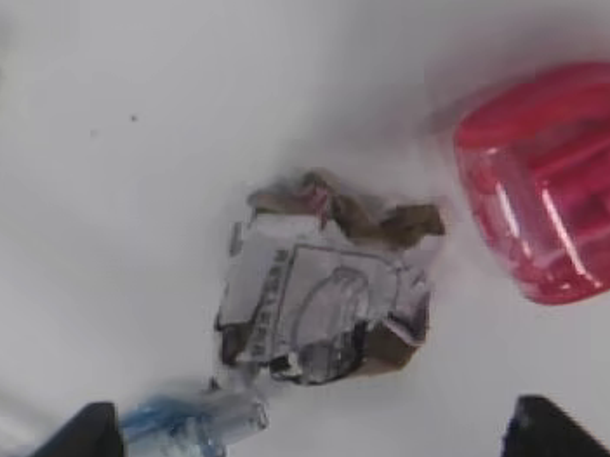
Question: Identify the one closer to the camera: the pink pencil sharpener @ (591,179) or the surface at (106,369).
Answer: the pink pencil sharpener @ (591,179)

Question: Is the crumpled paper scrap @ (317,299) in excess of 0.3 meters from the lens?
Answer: no

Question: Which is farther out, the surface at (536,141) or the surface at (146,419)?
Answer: the surface at (146,419)

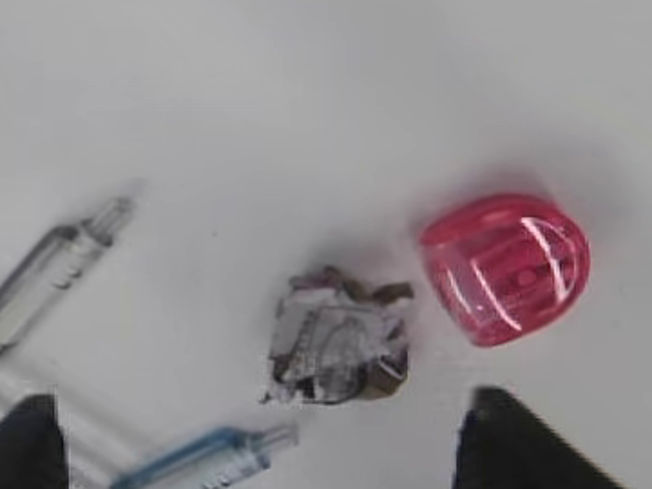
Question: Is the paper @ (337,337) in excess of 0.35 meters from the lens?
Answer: no

